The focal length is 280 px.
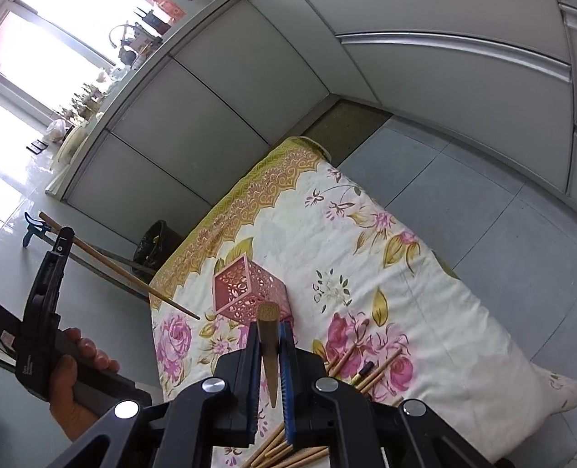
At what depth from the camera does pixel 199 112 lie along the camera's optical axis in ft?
3.54

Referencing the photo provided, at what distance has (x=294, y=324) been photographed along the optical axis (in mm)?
418

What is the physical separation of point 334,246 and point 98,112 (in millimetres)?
1628

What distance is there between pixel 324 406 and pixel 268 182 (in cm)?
63.2

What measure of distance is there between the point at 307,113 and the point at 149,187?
81.5 centimetres

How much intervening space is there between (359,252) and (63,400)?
0.41 m

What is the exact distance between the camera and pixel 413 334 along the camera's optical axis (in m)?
0.30

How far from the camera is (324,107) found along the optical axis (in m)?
1.29

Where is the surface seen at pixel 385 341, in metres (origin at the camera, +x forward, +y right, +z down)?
(0.315, 0.123, 0.130)

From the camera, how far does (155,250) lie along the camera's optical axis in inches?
39.83

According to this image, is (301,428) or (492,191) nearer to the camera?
(301,428)

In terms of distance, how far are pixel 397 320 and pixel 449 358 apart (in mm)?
86

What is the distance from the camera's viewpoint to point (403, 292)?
0.33m

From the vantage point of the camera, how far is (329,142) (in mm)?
1184

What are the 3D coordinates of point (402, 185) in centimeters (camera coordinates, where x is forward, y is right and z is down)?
(82.8, 35.9, -15.9)

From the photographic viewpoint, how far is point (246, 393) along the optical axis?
0.226 feet

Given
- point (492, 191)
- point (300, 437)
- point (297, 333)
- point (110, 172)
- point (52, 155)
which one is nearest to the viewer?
point (300, 437)

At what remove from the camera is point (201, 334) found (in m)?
0.54

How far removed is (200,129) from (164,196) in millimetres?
354

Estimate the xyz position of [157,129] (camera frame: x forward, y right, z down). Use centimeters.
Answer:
(104.0, -54.2, -45.5)

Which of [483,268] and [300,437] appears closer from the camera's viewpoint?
[300,437]

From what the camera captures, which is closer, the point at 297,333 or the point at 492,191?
the point at 297,333

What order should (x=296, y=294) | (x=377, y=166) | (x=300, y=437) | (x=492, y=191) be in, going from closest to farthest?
(x=300, y=437) → (x=296, y=294) → (x=492, y=191) → (x=377, y=166)
